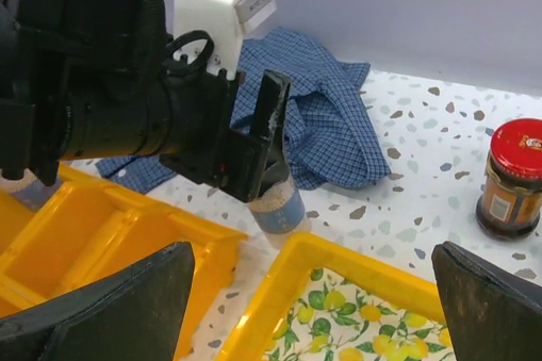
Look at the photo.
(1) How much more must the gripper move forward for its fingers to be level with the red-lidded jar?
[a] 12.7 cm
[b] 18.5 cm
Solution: b
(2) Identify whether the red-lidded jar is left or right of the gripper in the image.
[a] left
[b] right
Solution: b
